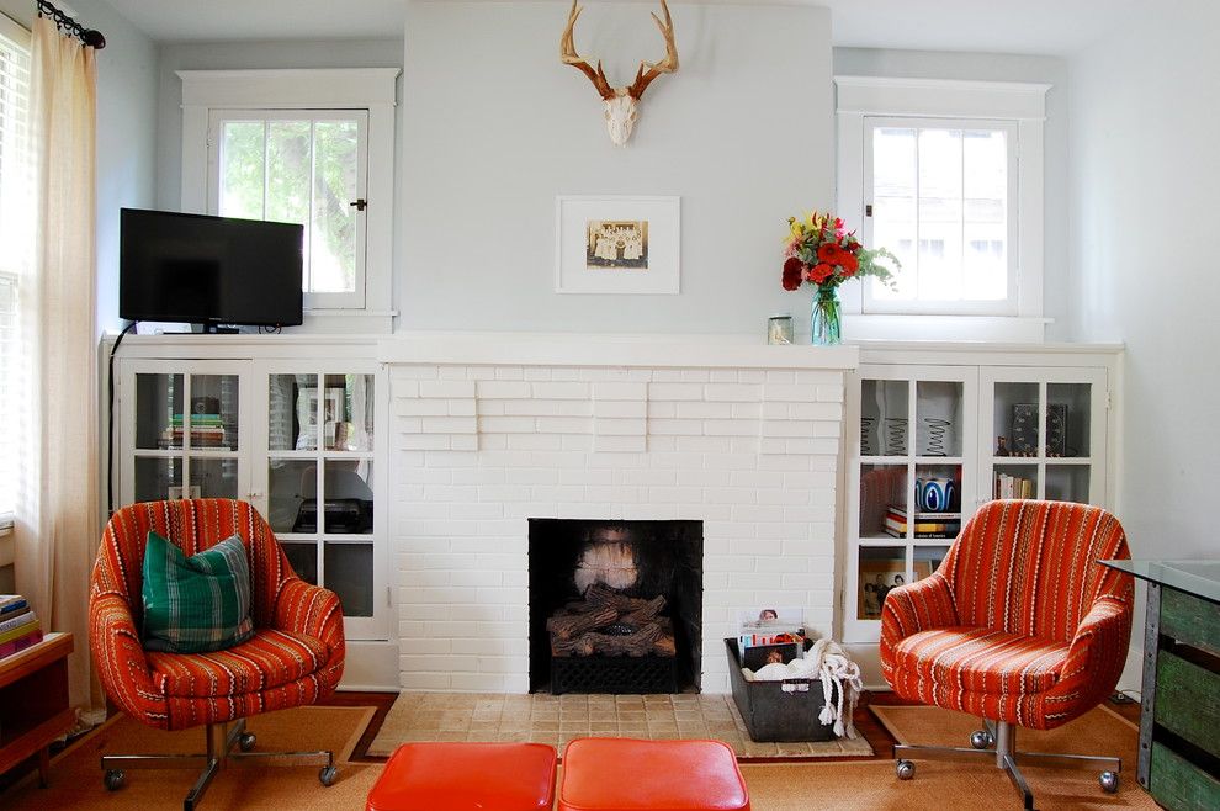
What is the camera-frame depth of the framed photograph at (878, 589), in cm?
339.6
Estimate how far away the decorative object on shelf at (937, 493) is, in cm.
337.5
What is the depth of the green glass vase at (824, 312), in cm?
314.5
